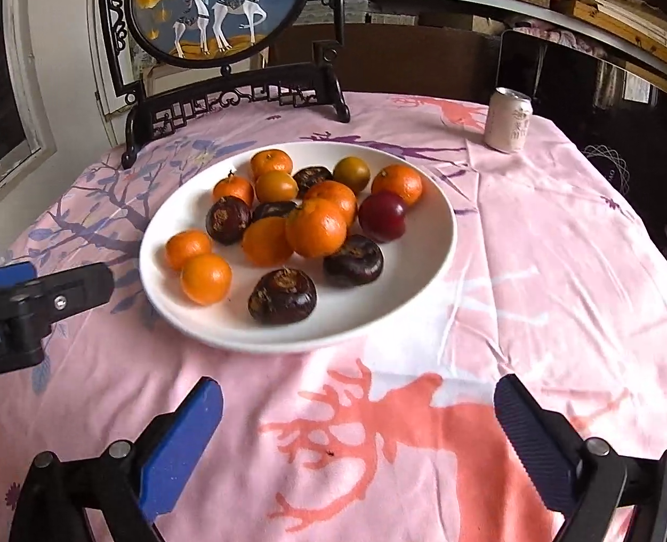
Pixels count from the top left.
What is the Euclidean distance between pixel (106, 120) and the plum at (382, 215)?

1507 mm

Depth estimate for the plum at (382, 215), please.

241 mm

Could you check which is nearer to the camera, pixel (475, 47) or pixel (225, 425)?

pixel (225, 425)

